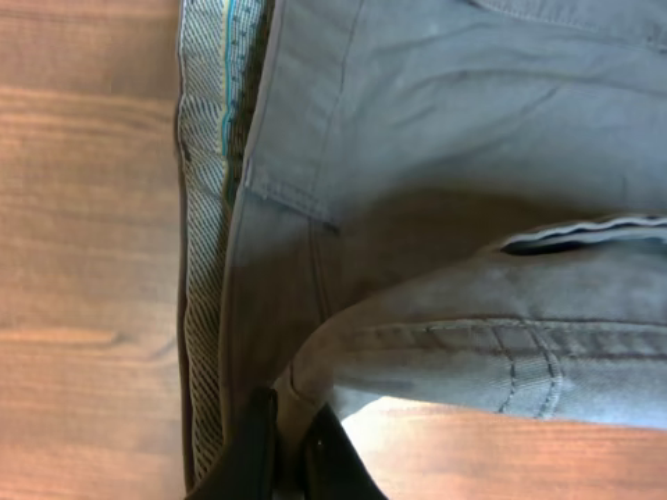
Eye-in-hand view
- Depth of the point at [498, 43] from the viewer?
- 24.2 centimetres
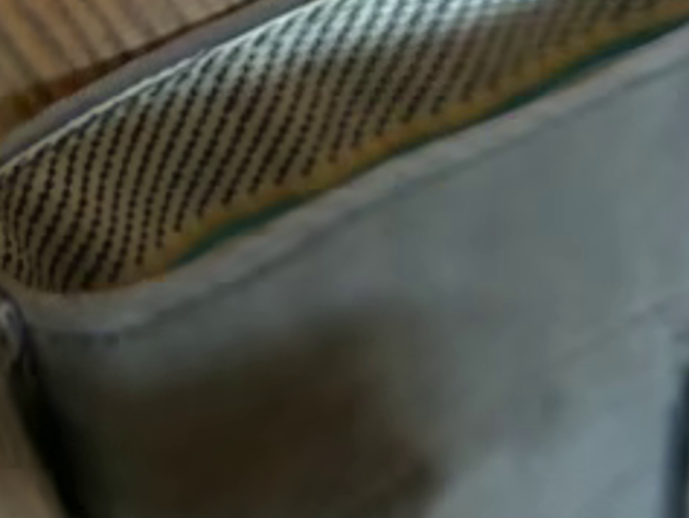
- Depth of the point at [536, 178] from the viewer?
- 11.2 centimetres
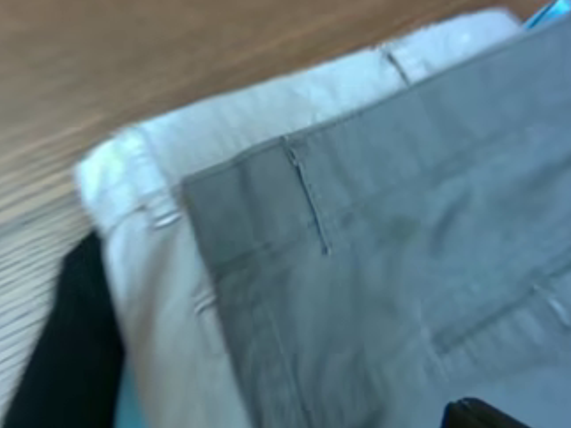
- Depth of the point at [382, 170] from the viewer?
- 24.8 centimetres
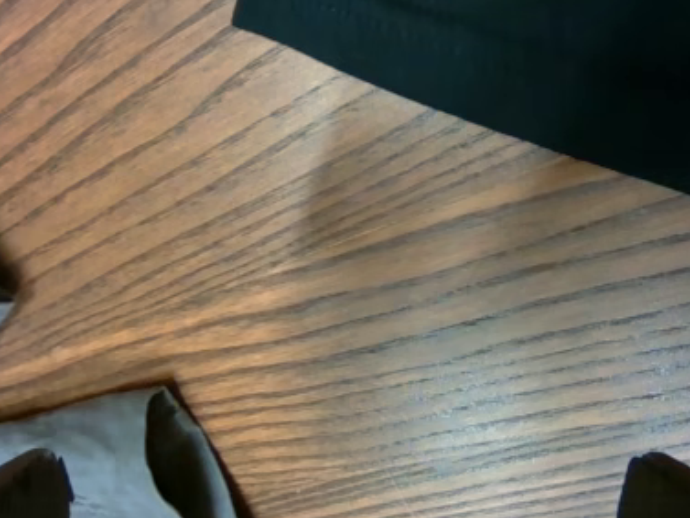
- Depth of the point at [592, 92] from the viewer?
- 12.7 centimetres
